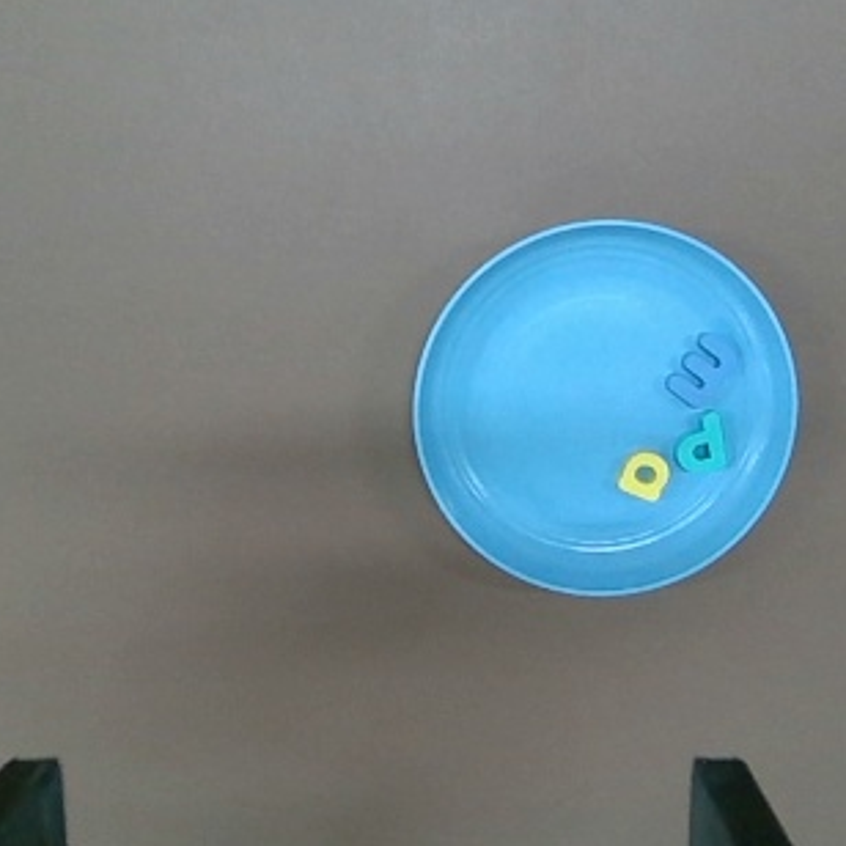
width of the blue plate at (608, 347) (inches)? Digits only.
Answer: 7.7
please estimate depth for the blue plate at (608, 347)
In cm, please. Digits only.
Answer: 55.9
